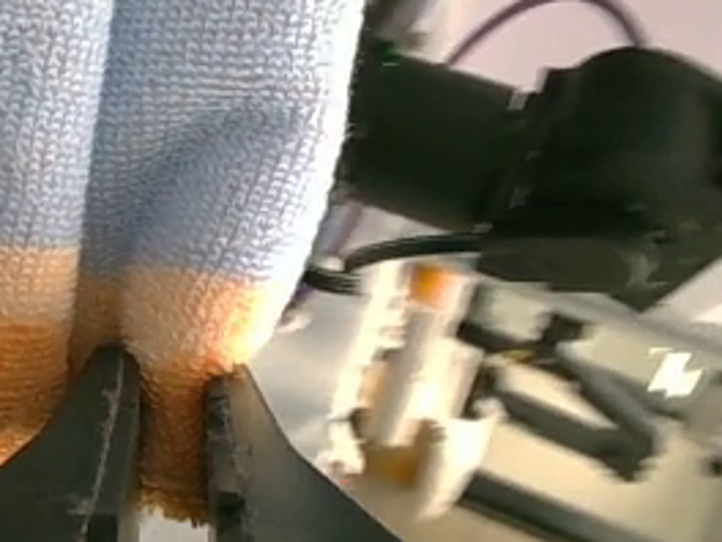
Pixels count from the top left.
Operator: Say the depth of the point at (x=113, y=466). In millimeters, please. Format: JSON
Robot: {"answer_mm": 104}
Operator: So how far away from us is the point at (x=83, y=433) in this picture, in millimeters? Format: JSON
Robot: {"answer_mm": 109}
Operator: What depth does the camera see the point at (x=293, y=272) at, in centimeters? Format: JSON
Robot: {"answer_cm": 14.1}
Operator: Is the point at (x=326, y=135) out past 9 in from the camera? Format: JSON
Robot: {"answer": false}
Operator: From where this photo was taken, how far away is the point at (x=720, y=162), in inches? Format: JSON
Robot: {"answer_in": 15.7}
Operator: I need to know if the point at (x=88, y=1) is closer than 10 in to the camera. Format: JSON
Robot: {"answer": true}
